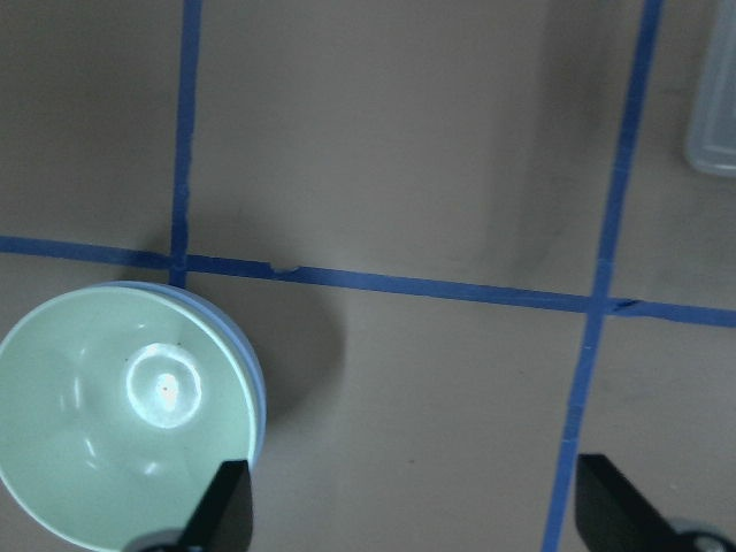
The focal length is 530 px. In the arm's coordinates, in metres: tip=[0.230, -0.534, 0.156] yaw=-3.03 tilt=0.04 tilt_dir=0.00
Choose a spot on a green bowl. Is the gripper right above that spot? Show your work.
Green bowl: at (131, 388)
Where the gripper would land: (402, 345)
Error right in the image: about -0.160 m
Error up in the image: about -0.022 m
Image right, in the arm's axes = (cos(yaw), sin(yaw)) = (cos(-3.03), sin(-3.03)) = (-0.994, -0.111)
Image up, in the arm's axes = (-sin(yaw), cos(yaw)) = (0.111, -0.994)
Move = error right * image right + error up * image up = -0.160 * (-0.994, -0.111) + (-0.022) * (0.111, -0.994) = (0.157, 0.040) m
Target = tip + move = (0.230, -0.534) + (0.157, 0.040) = (0.387, -0.494) m
Length of the move = sqrt(0.157^2 + 0.040^2) = 0.162 m
Lined up (within 0.02 m)? 0.162 >= 0.02, so no
